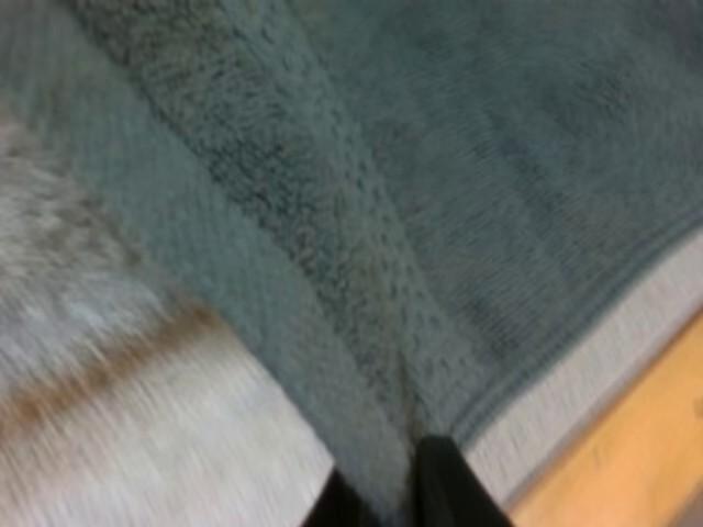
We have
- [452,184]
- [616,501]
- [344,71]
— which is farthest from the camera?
[616,501]

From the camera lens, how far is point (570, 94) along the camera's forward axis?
161 mm

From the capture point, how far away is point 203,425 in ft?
0.56

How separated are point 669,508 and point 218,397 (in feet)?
0.88

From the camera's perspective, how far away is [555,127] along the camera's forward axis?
159 mm

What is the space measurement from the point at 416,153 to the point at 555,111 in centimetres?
4.2

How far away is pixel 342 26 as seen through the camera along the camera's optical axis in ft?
0.40

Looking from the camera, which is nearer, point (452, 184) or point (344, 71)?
point (344, 71)

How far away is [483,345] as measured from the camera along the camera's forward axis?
15.5cm

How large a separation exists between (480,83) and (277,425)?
10.4 cm

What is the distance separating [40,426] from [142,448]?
25 millimetres

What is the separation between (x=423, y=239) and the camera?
143 millimetres

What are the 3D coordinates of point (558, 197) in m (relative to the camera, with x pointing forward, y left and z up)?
(0.162, -0.046, 0.019)

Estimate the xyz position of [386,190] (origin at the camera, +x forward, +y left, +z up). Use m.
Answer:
(0.135, -0.004, 0.017)

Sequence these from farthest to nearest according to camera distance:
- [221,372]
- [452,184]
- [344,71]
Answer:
[221,372], [452,184], [344,71]

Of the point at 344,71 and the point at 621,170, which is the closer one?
the point at 344,71

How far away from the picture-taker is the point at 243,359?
157 millimetres

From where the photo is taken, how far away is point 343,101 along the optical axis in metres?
0.12

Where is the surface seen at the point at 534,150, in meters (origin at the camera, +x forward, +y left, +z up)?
(0.157, -0.039, 0.029)

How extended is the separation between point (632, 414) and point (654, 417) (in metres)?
0.02

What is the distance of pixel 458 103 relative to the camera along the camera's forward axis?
0.14 metres

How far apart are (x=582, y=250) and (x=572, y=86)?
1.57 inches
